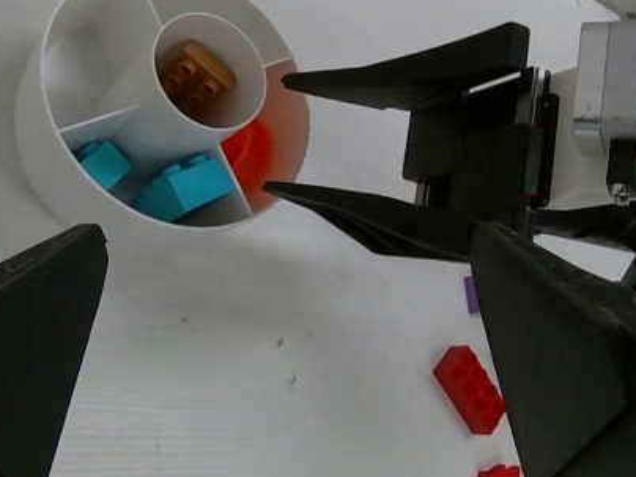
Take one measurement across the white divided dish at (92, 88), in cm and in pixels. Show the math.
Real span ~ 14.8 cm
Opposite edges: (31, 56), (299, 165)
Apparent span = sqrt((299 - 31)**2 + (165 - 56)**2) = 289 px
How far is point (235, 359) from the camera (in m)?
0.391
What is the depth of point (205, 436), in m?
0.365
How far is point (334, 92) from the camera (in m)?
0.311
